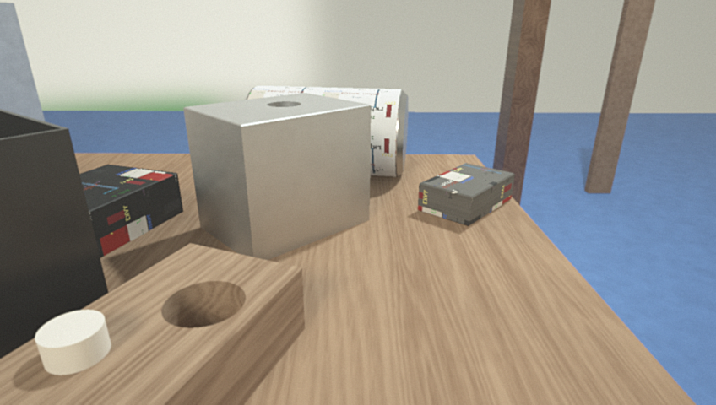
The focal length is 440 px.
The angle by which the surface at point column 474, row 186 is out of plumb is 90°.
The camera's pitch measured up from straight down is 68°.
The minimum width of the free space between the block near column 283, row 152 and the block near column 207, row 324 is 3.4 centimetres.
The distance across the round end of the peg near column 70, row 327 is 1.6 centimetres.
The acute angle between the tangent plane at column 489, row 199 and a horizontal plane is 90°.
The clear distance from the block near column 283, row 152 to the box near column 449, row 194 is 3.5 centimetres.
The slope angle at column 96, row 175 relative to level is 0°.
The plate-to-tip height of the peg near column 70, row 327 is 0.9 centimetres.
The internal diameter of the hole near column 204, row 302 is 2.6 centimetres.
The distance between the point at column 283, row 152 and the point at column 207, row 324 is 8.9 centimetres.
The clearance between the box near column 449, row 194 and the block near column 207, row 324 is 12.9 centimetres.
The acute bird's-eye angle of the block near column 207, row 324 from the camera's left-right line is 68°.
